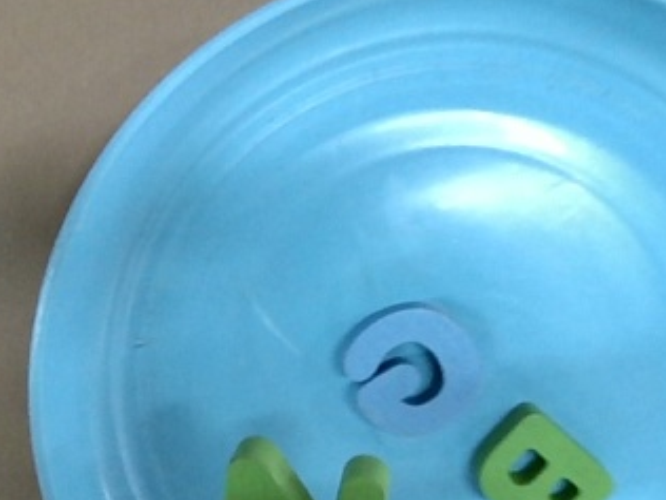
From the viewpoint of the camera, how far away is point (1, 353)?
0.661 ft

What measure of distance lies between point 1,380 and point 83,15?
91 mm

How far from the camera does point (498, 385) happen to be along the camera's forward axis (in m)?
0.20

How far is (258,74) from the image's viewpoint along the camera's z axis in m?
0.18

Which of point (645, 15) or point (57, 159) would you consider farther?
point (57, 159)

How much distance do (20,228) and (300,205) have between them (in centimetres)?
6.9

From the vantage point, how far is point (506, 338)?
7.71 inches

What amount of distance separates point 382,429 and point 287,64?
3.45 inches

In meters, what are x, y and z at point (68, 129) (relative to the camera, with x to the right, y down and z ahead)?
(-0.063, -0.028, 0.196)

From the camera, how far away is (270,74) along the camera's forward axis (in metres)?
0.18

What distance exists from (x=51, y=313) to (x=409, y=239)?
0.271 ft

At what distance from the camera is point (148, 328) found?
191 millimetres

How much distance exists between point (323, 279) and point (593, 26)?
3.23 inches

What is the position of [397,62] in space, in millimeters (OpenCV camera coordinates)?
(14, -41, 182)

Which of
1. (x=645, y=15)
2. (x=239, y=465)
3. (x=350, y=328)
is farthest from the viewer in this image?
(x=350, y=328)

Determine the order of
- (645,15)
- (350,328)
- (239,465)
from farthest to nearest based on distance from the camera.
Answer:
1. (350,328)
2. (645,15)
3. (239,465)

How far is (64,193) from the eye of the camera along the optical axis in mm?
198

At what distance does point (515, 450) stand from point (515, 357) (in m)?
0.02

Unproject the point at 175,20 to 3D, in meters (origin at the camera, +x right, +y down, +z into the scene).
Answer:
(-0.036, -0.053, 0.194)

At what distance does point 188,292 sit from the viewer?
0.19 meters

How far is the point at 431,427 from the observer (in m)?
0.20

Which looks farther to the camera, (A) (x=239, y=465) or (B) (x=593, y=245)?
(B) (x=593, y=245)

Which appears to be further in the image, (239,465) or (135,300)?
(135,300)
